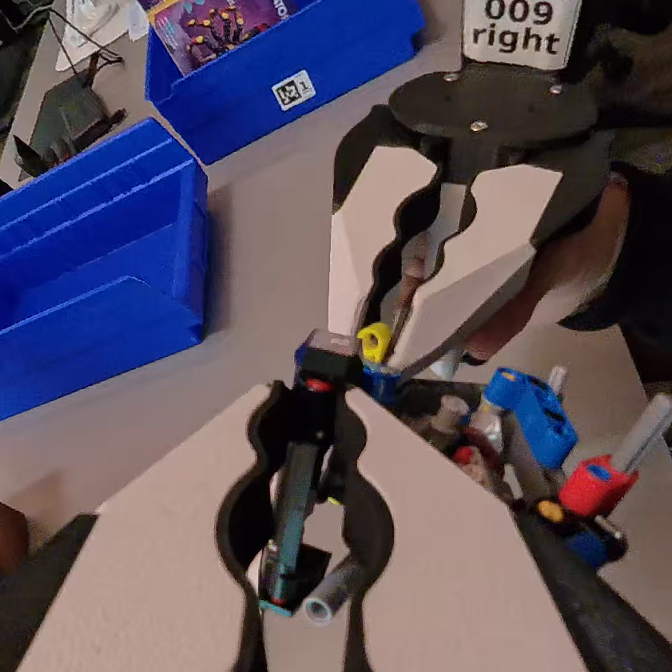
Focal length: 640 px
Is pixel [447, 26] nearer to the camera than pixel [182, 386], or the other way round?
pixel [182, 386]

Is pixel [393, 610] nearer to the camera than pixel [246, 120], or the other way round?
pixel [393, 610]

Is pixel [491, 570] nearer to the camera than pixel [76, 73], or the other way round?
pixel [491, 570]

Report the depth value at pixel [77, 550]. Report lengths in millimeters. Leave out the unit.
83

